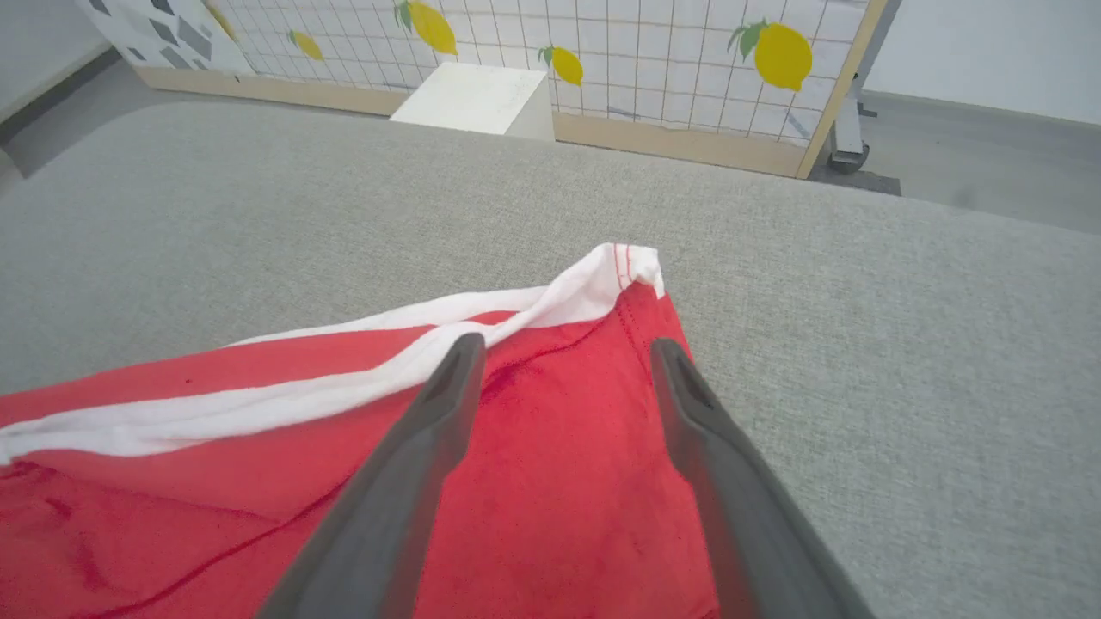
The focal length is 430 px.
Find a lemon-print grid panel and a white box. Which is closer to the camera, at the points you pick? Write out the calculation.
Lemon-print grid panel: pixel (688, 59), depth ≈ 64.5 cm
White box: pixel (473, 100), depth ≈ 72.8 cm
Compare the depths: 64.5 < 72.8
Closer: lemon-print grid panel
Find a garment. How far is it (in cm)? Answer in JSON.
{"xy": [559, 447], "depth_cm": 15.6}
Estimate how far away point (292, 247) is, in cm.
24.6
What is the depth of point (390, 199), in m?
0.264
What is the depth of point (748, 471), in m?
0.070
